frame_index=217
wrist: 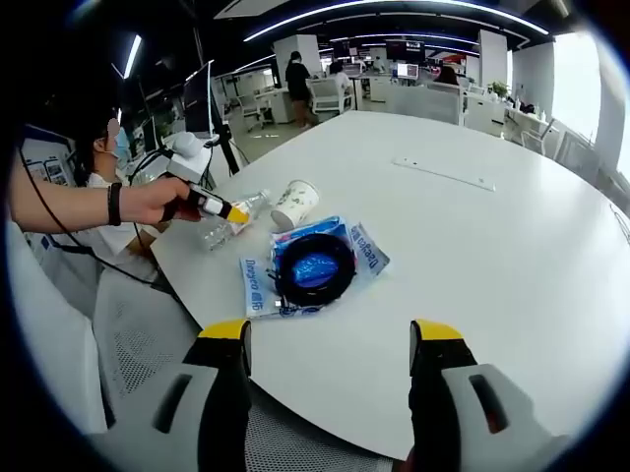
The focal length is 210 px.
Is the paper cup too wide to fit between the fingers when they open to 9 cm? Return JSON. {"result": false}
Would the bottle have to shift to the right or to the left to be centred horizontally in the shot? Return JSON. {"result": "right"}
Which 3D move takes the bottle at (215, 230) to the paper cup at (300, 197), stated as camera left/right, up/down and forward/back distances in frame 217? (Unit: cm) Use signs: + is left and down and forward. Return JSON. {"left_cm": -18.6, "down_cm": -6.0, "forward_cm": -2.5}
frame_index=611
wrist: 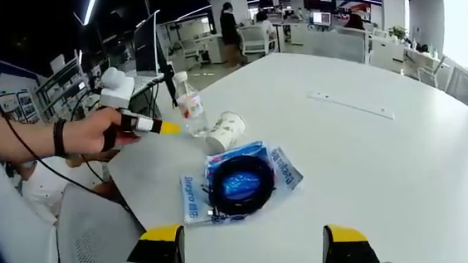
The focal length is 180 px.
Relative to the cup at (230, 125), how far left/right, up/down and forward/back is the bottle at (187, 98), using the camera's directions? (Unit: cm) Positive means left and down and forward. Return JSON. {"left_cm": 10.2, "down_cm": -6.8, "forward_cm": 0.6}
